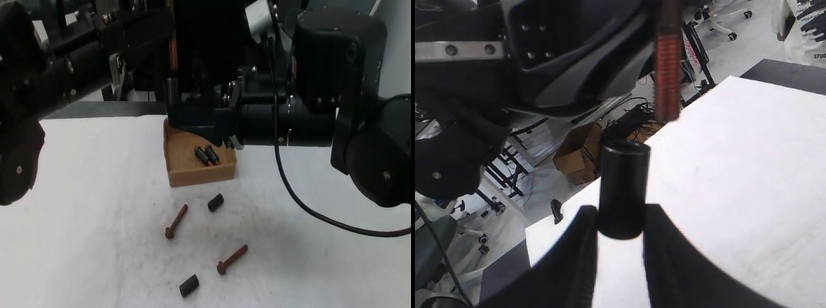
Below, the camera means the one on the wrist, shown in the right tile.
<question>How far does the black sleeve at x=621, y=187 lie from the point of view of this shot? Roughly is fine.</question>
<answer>0.10 metres</answer>
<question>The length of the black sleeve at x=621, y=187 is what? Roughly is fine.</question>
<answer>0.03 metres</answer>
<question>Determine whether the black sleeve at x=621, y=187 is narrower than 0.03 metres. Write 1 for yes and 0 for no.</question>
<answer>1</answer>
